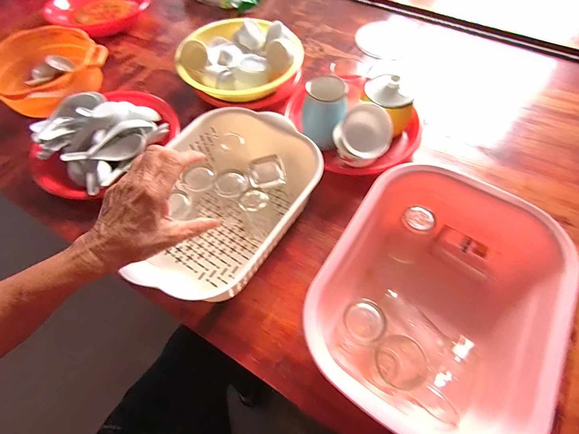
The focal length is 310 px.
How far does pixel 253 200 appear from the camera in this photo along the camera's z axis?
17.12 inches

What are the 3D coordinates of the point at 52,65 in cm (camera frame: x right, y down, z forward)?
(-55.0, -35.3, 72.4)

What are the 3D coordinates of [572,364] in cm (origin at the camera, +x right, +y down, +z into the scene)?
(35.4, 18.4, 39.7)

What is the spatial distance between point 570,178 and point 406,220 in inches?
13.72

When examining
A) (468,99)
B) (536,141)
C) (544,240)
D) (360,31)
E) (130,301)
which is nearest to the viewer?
(544,240)

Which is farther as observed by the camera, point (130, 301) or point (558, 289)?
point (130, 301)

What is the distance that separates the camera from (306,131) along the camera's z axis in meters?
0.562

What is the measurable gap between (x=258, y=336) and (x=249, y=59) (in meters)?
0.520

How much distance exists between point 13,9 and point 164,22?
531mm

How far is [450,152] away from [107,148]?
0.611 meters

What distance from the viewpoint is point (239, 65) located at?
2.030ft

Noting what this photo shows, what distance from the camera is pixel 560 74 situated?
69.4 cm

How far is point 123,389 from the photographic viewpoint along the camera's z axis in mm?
503

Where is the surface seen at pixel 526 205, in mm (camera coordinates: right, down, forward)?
(292, -14, 388)

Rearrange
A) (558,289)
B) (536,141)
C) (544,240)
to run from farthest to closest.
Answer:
(536,141) → (544,240) → (558,289)

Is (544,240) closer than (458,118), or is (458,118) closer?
(544,240)

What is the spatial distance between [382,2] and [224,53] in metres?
0.528

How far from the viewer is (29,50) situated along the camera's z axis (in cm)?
68.3

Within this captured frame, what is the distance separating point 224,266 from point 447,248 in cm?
31.9

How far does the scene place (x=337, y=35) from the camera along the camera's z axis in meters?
0.781

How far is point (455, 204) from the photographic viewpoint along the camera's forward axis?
44.0cm

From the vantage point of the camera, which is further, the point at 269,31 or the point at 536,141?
the point at 269,31

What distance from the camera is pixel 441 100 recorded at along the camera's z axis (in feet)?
2.094
